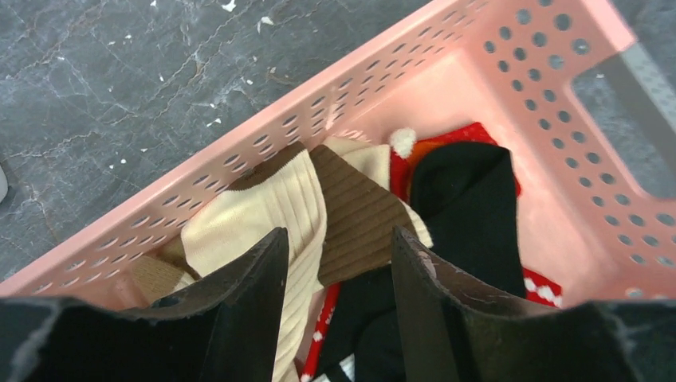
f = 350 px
Compute the lateral displacement of the pink basket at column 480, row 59 from the center of the fingertips. (Unit: mm) -> right: 91
How much more must the gripper move forward for its fingers to be level with the pink basket (mm)? Number only. -> 125
